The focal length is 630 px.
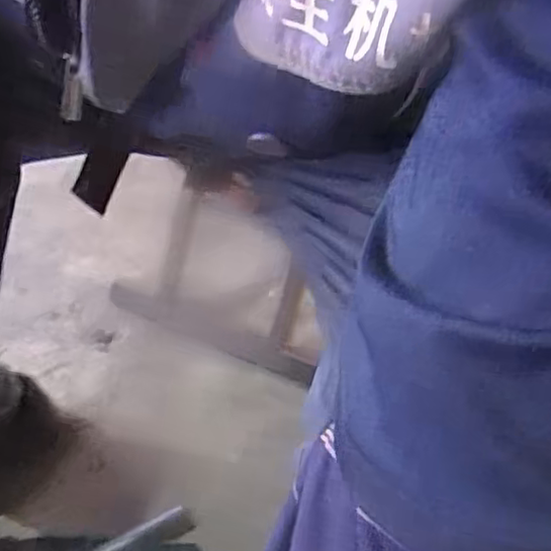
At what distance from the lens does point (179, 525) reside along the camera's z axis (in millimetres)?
574

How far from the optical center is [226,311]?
84.6 cm

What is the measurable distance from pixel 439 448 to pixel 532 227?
0.051m

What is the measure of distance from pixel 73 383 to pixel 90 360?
3.6cm

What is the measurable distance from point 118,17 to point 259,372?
57.7 cm

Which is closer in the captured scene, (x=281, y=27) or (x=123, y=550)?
(x=281, y=27)

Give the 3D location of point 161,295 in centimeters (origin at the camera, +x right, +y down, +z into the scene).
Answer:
(-14.5, 2.6, 78.6)

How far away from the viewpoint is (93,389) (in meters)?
0.747

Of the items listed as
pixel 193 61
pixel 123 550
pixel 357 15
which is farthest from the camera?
pixel 123 550

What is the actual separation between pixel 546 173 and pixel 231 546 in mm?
612

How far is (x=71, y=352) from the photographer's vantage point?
77.1 cm

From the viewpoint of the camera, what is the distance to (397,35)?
16.7cm

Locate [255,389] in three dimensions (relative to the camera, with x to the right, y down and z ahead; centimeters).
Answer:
(-2.5, 13.9, 75.4)

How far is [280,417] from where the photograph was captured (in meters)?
0.738

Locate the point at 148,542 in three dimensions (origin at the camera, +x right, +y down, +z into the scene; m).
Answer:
(-0.120, 0.255, 0.567)

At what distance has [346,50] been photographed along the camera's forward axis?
18.2cm

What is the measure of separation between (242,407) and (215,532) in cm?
14.9

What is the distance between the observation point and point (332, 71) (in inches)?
7.48

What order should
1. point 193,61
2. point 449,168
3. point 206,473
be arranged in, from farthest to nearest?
1. point 206,473
2. point 193,61
3. point 449,168

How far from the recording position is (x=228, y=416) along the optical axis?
2.426 ft

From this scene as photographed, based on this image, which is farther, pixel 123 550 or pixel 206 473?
pixel 206 473

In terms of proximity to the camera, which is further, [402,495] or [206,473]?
[206,473]

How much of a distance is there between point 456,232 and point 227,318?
27.92 inches
